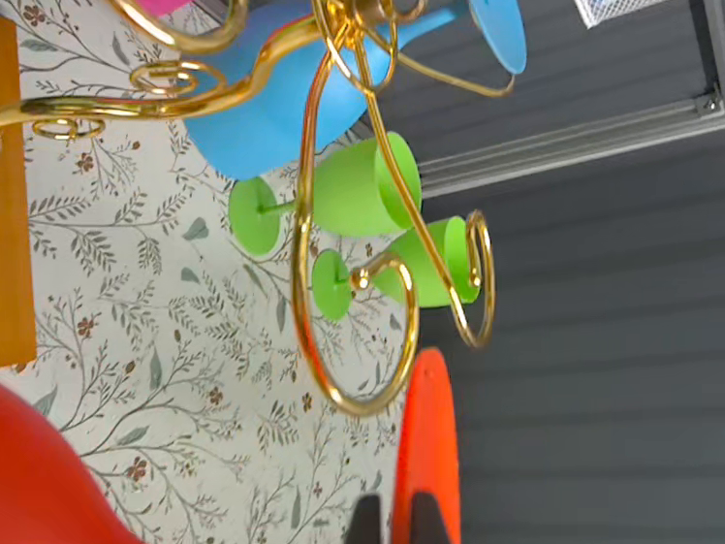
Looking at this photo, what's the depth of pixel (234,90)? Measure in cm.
28.3
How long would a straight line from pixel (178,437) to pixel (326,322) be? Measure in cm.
22.2
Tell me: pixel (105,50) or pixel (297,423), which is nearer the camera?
pixel (105,50)
